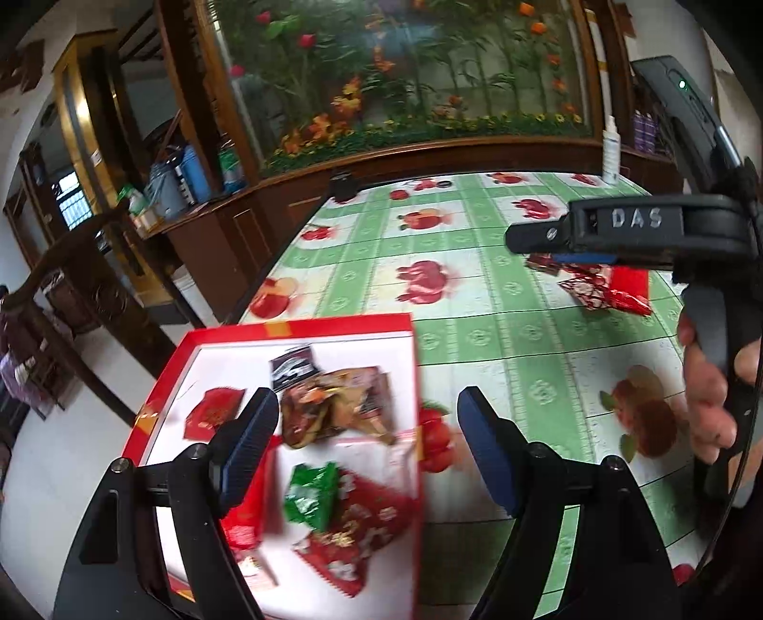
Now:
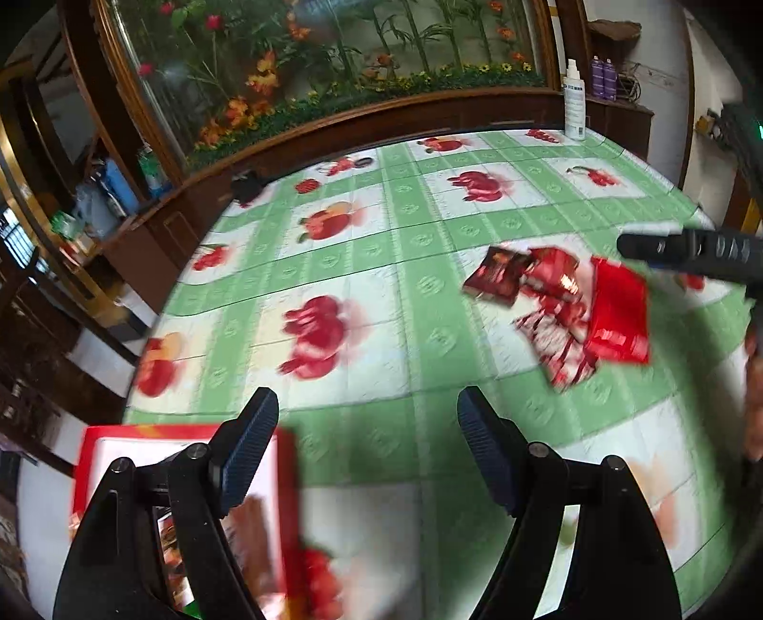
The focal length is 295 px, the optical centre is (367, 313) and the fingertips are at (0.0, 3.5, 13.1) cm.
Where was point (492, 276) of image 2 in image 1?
[545, 256]
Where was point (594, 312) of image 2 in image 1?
[612, 282]
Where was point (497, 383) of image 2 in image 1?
[550, 312]
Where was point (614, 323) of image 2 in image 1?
[625, 289]
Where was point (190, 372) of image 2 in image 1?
[307, 302]
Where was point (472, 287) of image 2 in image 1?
[531, 263]
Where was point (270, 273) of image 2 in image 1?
[379, 245]
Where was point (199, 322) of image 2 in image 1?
[313, 272]
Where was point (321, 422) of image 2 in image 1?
[434, 327]
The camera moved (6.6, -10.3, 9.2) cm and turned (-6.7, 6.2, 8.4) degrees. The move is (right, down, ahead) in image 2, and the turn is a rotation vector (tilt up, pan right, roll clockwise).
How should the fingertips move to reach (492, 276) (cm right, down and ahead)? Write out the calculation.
In image 1: (545, 256)
Lens distortion: too large to triangulate
Depth ≈ 21.9 cm
Right of the camera ≈ 10.0 cm
Down from the camera ≈ -2.9 cm
From the fingertips = (right, down, depth) - fingertips = (10.0, -2.9, 21.9) - (0.0, 3.5, 13.1) = (10.0, -6.4, 8.8) cm
Between the fingers? no
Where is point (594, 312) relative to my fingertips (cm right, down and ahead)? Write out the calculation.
In image 1: (612, 282)
Lens distortion: too large to triangulate
Depth ≈ 17.4 cm
Right of the camera ≈ 17.3 cm
Down from the camera ≈ 0.0 cm
From the fingertips = (right, down, depth) - fingertips = (17.3, 0.0, 17.4) - (0.0, 3.5, 13.1) = (17.3, -3.5, 4.3) cm
Between the fingers? no
